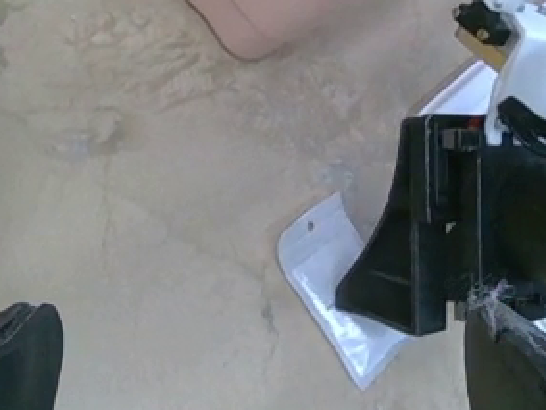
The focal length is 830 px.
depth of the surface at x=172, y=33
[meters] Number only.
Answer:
0.459
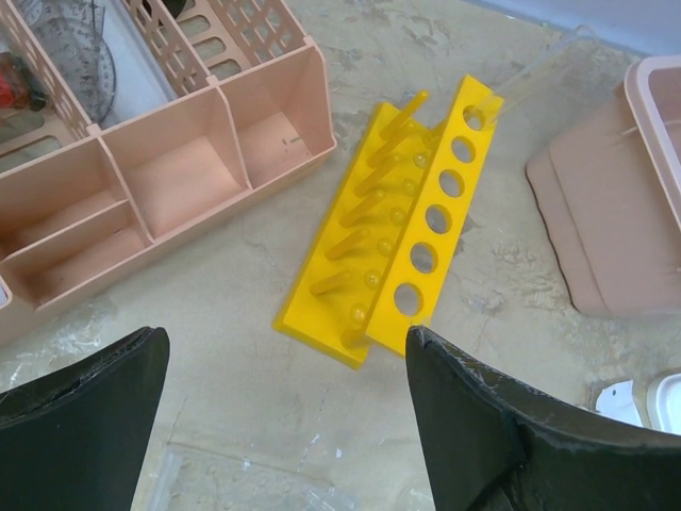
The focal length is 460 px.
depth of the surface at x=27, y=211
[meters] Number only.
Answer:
0.274
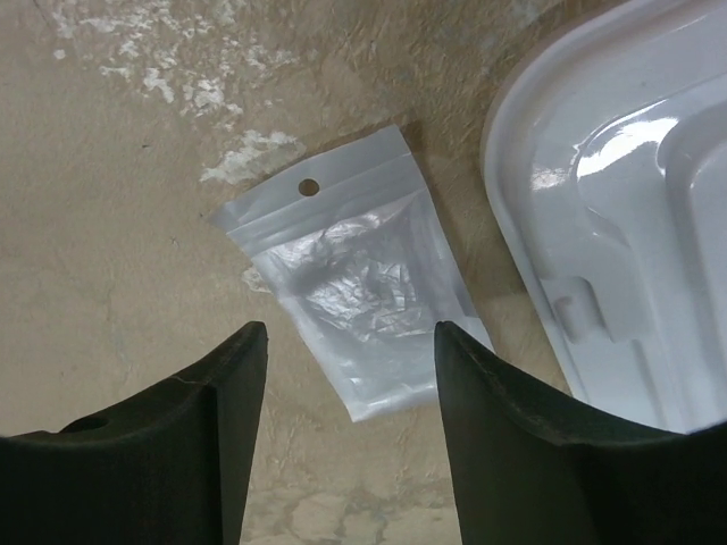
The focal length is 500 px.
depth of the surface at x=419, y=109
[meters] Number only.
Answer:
0.129
